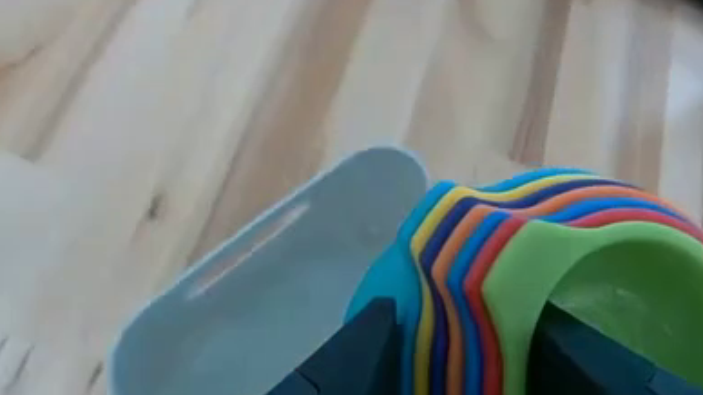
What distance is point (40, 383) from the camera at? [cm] 23.9
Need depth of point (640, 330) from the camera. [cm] 10.4
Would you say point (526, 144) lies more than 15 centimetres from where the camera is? yep
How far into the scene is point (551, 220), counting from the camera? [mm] 98
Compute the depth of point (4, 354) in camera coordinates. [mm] 239
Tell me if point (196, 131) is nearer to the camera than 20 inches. yep
